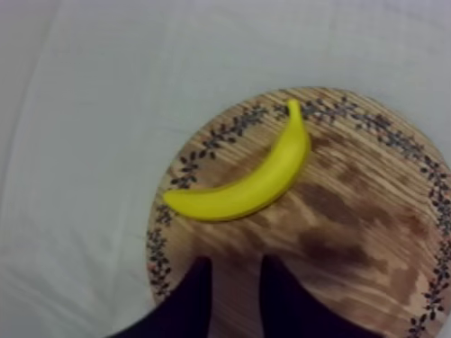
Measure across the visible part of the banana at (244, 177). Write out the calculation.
Actual span ~ 13.8 cm
Edges: (192, 217), (306, 131)
Apparent span = sqrt((306 - 192)**2 + (217 - 131)**2) = 143 px
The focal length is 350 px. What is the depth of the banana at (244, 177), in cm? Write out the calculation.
Depth = focal length * actual span / apparent span = 350 * 13.8 / 143 = 33.8 cm
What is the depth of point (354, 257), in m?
0.317
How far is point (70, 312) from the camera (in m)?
0.415
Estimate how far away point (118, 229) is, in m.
0.401
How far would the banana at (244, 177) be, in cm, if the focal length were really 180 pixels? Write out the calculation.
Depth = focal length * actual span / apparent span = 180 * 13.8 / 143 = 17.4 cm
